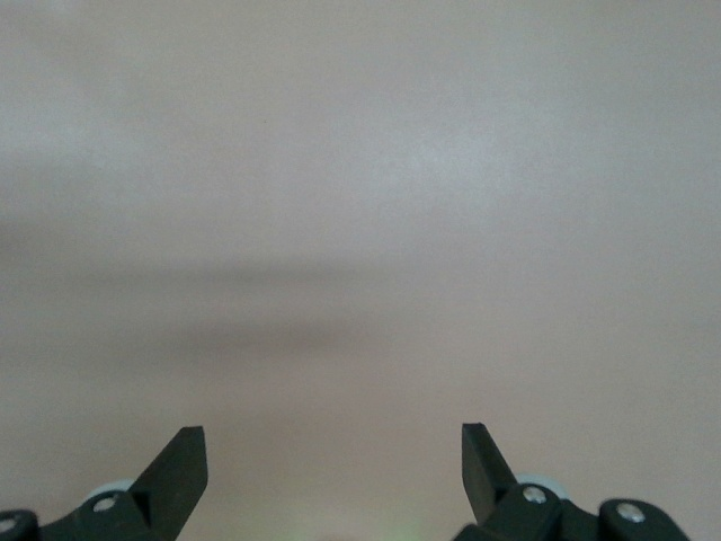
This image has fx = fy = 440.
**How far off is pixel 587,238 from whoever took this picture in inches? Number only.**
24.0

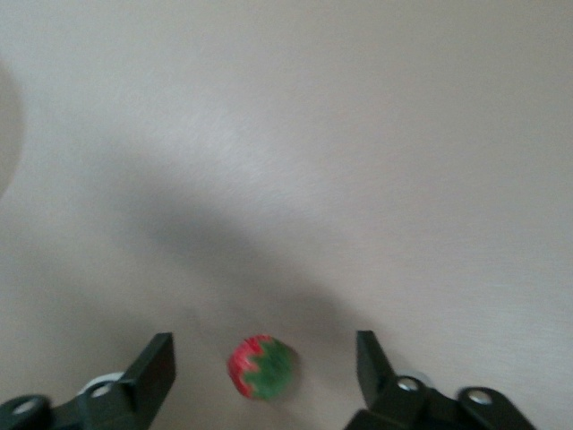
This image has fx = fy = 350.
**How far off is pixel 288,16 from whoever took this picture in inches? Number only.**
9.1

